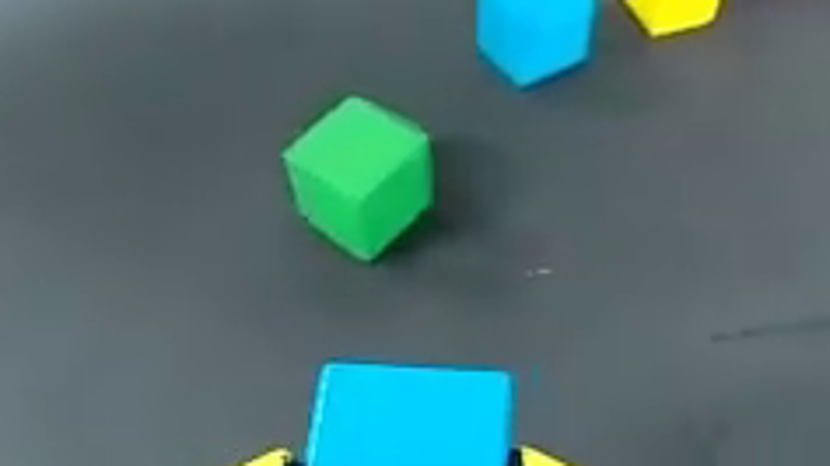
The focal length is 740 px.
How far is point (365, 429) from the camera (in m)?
0.103
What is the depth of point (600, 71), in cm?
26.8
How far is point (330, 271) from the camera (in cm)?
22.1
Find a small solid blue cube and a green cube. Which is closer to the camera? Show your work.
Small solid blue cube: at (534, 8), depth ≈ 24.5 cm
Green cube: at (362, 162), depth ≈ 20.6 cm
Depths: 20.6 < 24.5
Closer: green cube
